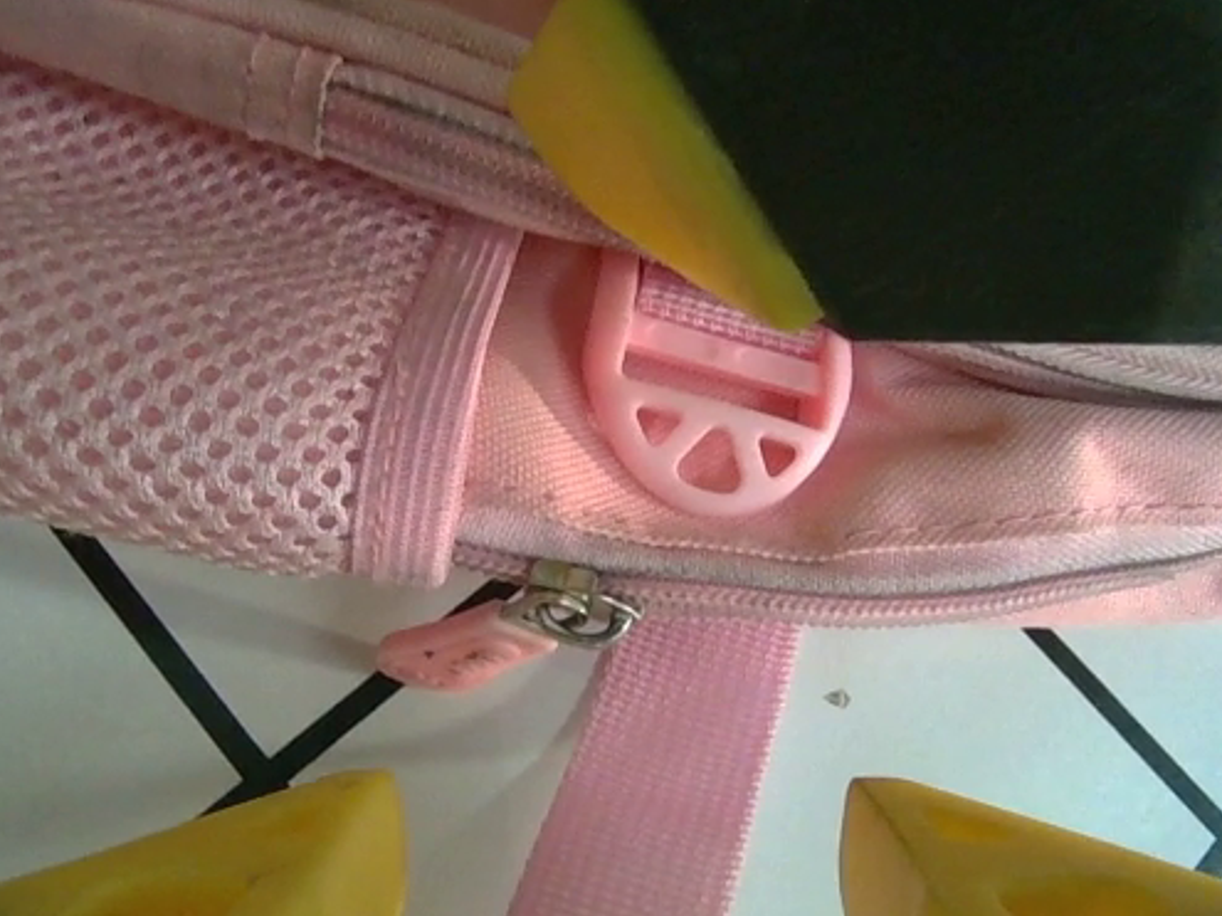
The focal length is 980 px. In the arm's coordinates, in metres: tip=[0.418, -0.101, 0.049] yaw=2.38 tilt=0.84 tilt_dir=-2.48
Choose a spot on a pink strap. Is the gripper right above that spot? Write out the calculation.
Pink strap: pixel (665, 811)
Going straight down, the gripper lands at: (583, 832)
Error right in the picture ~ 0.010 m
Error up in the picture ~ 0.003 m
Picture right, in the arm's axes = (cos(yaw), sin(yaw)) = (cos(2.38), sin(2.38)) = (-0.724, 0.690)
Picture up, in the arm's axes = (-sin(yaw), cos(yaw)) = (-0.690, -0.724)
Move = error right * picture right + error up * picture up = 0.010 * (-0.724, 0.690) + 0.003 * (-0.690, -0.724) = (-0.009, 0.005) m
Target = tip + move = (0.418, -0.101) + (-0.009, 0.005) = (0.409, -0.096) m
Length of the move = sqrt((-0.009)**2 + 0.005**2) = 0.010 m
Lined up (within 0.02 m)? 0.010 < 0.02, so yes
